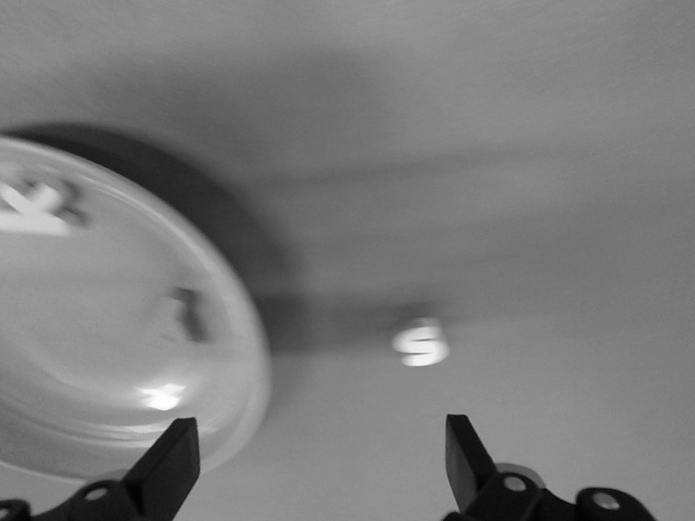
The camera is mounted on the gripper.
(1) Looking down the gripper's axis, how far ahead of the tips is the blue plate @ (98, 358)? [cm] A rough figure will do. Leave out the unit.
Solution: 6
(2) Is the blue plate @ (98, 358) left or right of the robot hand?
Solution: left
